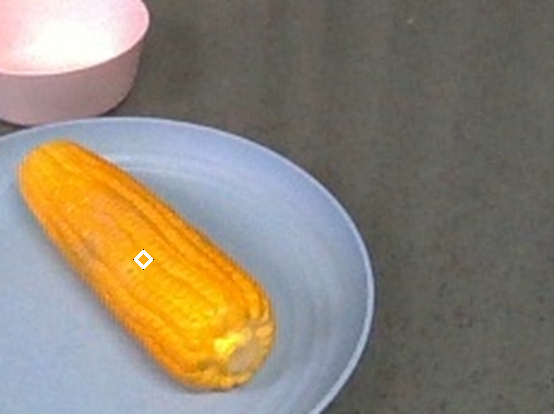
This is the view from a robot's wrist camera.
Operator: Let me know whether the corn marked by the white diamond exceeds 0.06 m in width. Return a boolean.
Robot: False
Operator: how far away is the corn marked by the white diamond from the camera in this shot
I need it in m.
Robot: About 0.388 m from the camera.
